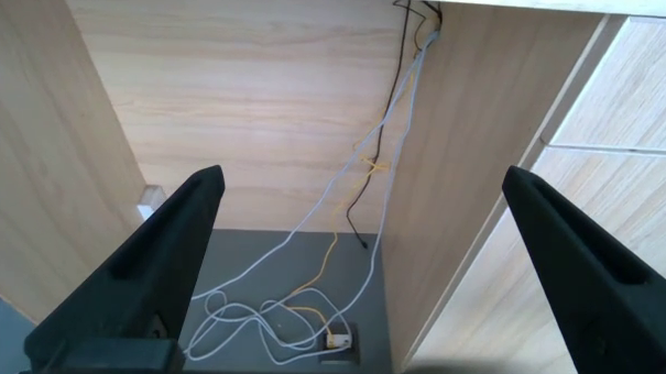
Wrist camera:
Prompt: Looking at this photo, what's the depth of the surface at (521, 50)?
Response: 42.9 cm

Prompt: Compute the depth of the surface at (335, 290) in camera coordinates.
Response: 110.8 cm

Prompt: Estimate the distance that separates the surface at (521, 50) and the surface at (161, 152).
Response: 89.3 cm

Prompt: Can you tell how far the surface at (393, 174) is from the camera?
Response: 104.5 cm

